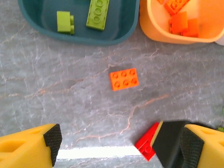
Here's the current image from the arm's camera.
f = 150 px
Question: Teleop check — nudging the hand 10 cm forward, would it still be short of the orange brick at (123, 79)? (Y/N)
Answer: Y

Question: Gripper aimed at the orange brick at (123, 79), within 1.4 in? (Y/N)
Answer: N

